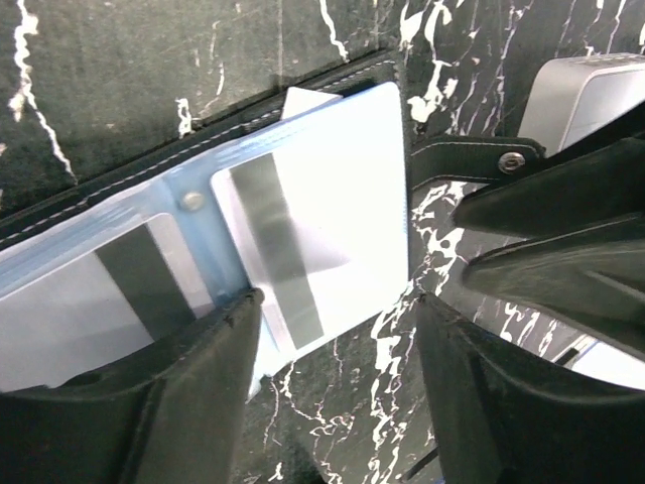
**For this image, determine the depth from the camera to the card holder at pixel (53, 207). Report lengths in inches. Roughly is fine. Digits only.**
4

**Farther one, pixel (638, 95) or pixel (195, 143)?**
pixel (638, 95)

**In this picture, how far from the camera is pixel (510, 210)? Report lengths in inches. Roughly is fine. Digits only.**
7

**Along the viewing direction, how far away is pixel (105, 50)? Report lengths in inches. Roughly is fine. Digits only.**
4

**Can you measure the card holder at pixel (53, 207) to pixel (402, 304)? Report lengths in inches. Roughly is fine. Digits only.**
6

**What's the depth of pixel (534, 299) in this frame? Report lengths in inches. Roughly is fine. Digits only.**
6

